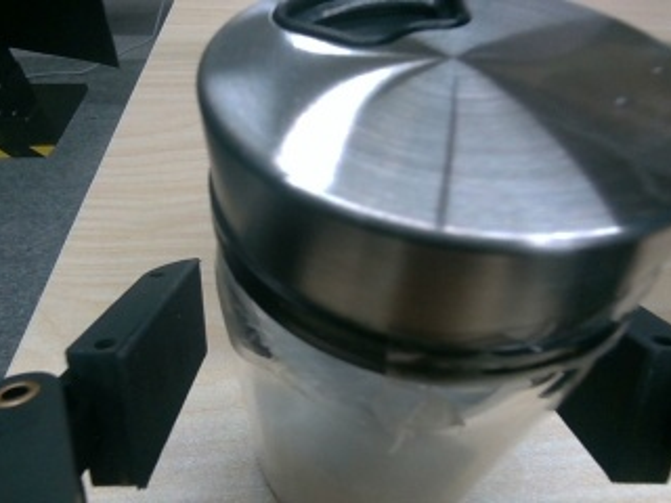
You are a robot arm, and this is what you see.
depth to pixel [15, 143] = 1093 millimetres
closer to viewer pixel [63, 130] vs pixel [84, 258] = pixel [84, 258]
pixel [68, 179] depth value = 1024 millimetres
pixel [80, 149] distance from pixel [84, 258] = 1118 millimetres
